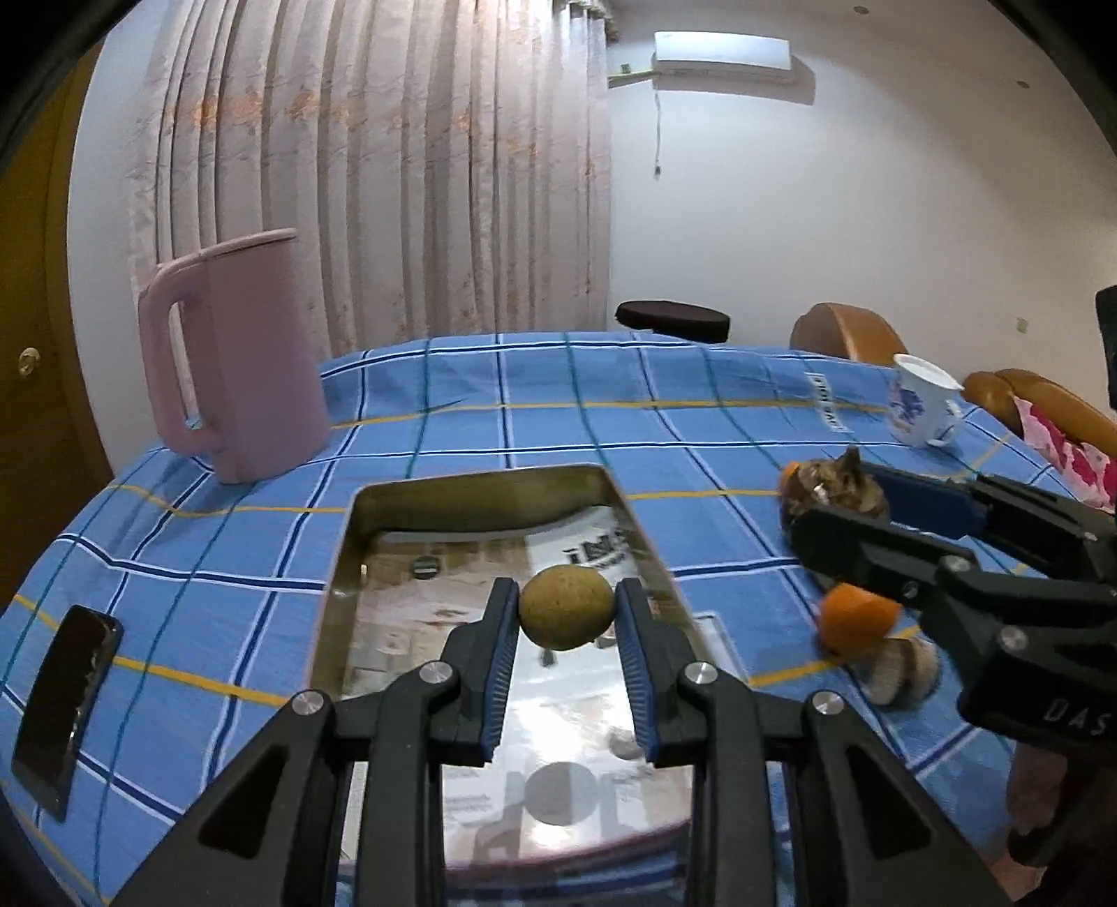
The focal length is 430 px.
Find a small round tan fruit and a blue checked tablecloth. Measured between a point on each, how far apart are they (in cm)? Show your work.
Small round tan fruit: pixel (566, 608), depth ≈ 10.7 cm
Blue checked tablecloth: pixel (559, 405), depth ≈ 42.9 cm
Offset in the image plane ≈ 10.9 cm
Depth offset = 42.9 - 10.7 = 32.2 cm
Distance = √(offset in the image plane² + depth offset²) = √(10.9² + 32.2²) = 34.0 cm
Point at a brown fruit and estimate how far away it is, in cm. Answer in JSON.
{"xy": [835, 485], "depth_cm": 10.8}
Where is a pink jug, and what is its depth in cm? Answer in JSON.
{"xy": [234, 363], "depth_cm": 26.9}
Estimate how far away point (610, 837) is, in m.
0.116
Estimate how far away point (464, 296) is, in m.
1.355
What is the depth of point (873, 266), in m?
1.823
